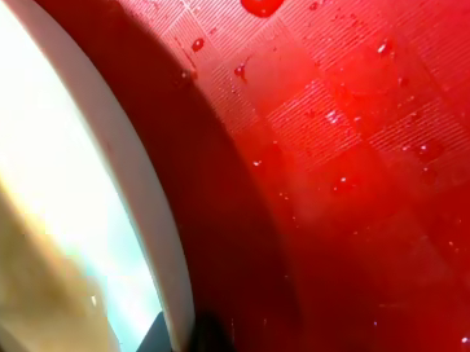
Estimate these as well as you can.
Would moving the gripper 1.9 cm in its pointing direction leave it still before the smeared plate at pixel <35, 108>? Yes.
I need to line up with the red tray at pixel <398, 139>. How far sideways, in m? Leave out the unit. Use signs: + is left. -0.033
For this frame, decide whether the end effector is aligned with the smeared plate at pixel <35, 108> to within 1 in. No.
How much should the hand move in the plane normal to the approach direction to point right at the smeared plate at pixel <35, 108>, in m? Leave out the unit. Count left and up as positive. (0.037, 0.043)
